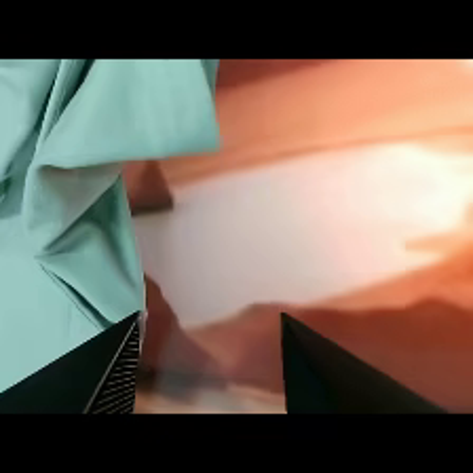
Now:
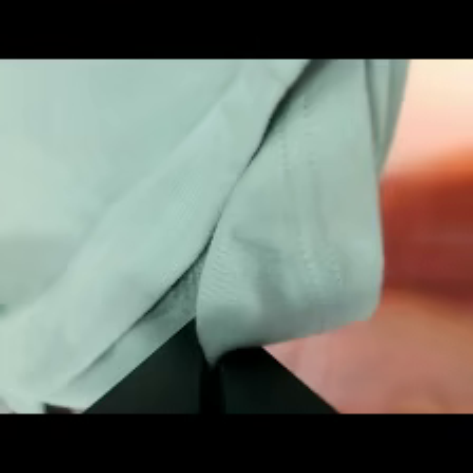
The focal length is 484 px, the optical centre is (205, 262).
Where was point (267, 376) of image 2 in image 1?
on the gripper
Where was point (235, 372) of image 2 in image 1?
on the gripper
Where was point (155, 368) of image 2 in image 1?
on the gripper
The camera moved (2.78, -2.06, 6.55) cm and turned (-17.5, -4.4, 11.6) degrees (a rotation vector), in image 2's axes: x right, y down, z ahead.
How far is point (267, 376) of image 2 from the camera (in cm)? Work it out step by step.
Match in image 1: it moves with the camera, so can't triangulate
Estimated depth ≈ 13.9 cm
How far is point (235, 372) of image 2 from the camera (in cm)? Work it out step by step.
Match in image 1: it moves with the camera, so can't triangulate
Estimated depth ≈ 14.4 cm
